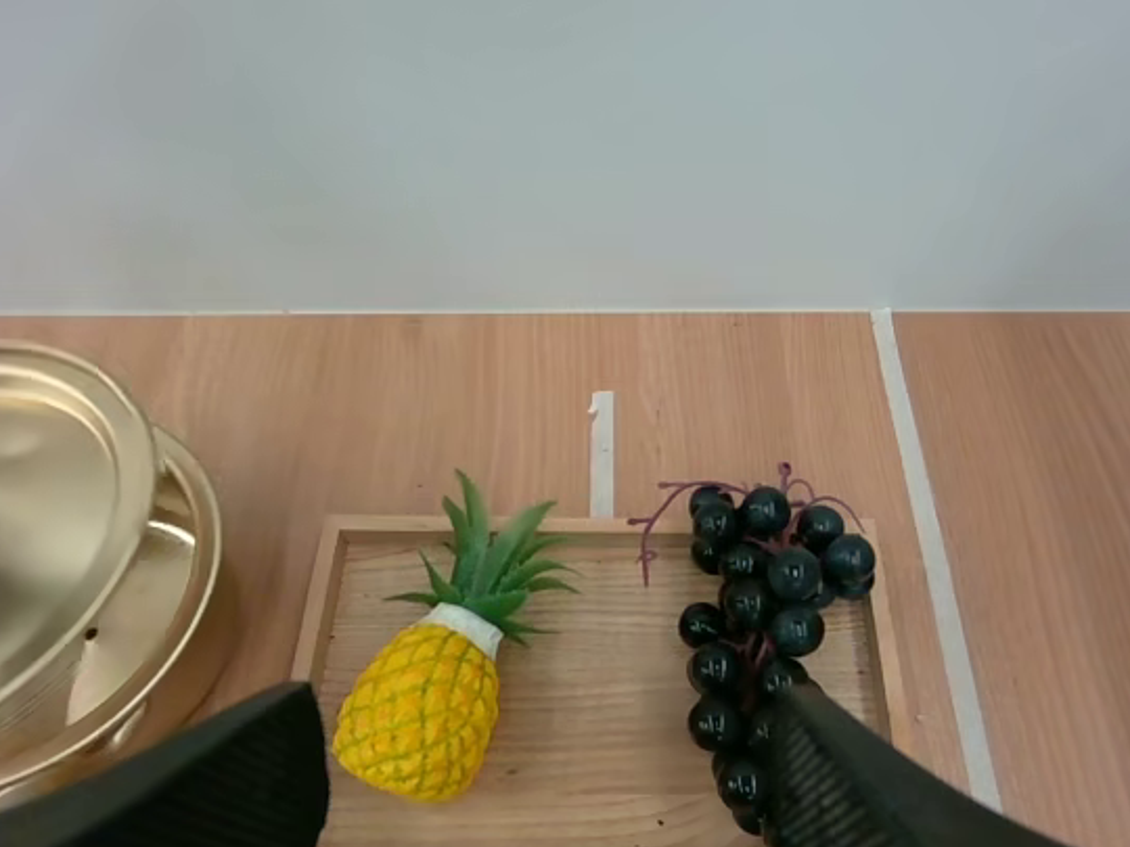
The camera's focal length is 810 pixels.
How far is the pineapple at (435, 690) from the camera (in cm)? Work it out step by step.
Real size ≈ 12.2 cm
Edges: (387, 789), (525, 510)
Size in the image = √((525 - 387)² + (789 - 510)²) = 311 px
Distance = focal length × real size / size in the image = 810 × 12.2 / 311 = 31.8 cm
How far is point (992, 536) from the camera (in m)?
0.407
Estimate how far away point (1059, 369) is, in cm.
46.1
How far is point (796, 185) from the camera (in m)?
0.404
